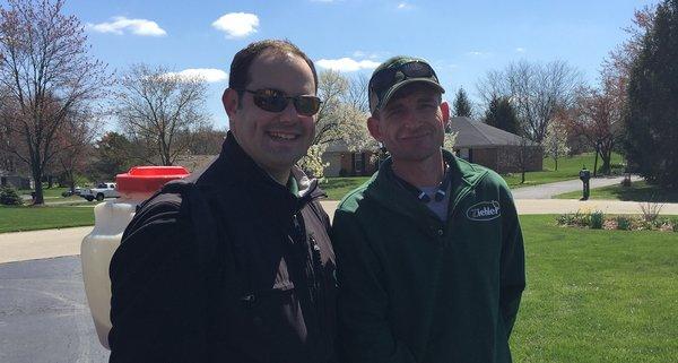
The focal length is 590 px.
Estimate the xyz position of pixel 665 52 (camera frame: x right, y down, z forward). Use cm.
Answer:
(1526, -603, 2775)

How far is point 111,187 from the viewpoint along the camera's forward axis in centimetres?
4569

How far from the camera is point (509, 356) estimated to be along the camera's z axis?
8.32 ft

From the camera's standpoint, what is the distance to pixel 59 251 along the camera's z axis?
40.4 ft

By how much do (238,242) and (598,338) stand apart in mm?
4712

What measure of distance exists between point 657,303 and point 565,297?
0.95 metres

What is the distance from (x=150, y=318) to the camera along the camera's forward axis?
62.8 inches

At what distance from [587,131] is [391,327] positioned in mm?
50075

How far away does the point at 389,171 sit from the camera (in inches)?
103

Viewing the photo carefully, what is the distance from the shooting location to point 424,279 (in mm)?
2328

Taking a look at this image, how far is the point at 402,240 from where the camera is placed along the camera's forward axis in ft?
7.80

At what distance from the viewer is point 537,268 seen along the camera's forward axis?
882cm

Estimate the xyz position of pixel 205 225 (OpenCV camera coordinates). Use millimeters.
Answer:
(-371, 122, 1643)

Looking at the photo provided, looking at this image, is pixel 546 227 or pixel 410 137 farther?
pixel 546 227

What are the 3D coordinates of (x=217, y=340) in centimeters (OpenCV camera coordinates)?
(-35, 46, 170)

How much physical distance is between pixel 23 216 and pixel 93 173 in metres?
45.4

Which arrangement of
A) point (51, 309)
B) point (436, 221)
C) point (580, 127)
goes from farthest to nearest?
1. point (580, 127)
2. point (51, 309)
3. point (436, 221)

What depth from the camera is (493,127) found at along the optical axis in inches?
2657

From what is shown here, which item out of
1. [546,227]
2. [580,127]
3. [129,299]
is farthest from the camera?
[580,127]

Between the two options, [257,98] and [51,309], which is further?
[51,309]

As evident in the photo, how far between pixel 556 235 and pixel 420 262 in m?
10.9

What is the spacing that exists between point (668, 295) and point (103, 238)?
654 cm
